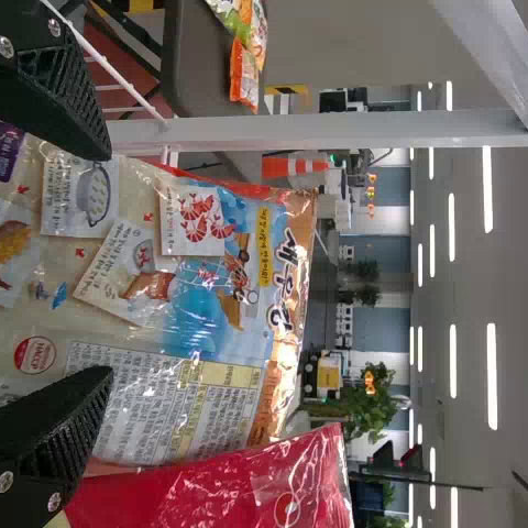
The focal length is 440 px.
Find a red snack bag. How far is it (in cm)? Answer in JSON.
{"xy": [288, 483], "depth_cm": 20.0}
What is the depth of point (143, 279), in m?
0.192
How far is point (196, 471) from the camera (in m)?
0.188
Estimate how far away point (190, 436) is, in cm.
19.7
